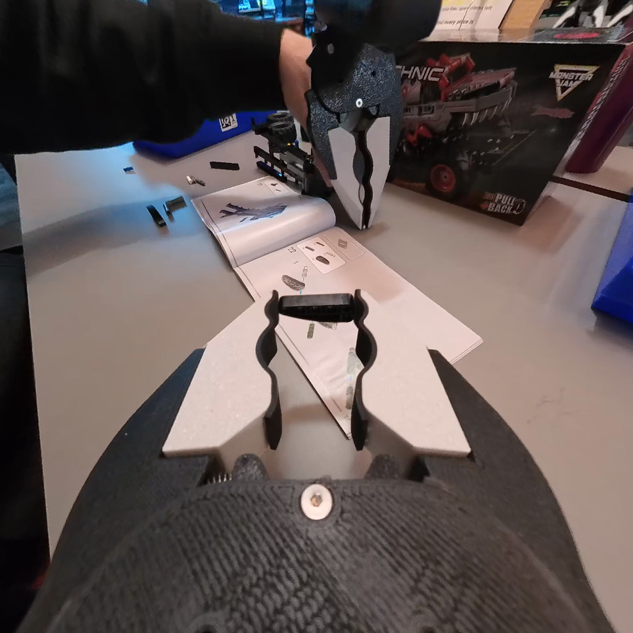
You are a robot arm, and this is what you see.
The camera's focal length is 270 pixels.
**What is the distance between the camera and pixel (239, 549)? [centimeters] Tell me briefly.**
The distance between the lens and pixel (239, 549) is 4 centimeters.

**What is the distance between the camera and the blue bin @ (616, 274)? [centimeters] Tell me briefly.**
The distance between the lens and the blue bin @ (616, 274) is 18 centimeters.

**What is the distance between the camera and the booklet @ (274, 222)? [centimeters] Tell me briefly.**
The distance between the lens and the booklet @ (274, 222) is 28 centimeters.

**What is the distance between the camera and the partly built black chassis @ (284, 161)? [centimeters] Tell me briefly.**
The distance between the lens and the partly built black chassis @ (284, 161) is 39 centimeters.

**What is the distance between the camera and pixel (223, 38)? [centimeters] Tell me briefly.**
The distance between the lens and pixel (223, 38) is 24 centimeters.

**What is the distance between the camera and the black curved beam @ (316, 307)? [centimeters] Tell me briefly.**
The distance between the lens and the black curved beam @ (316, 307) is 14 centimeters.

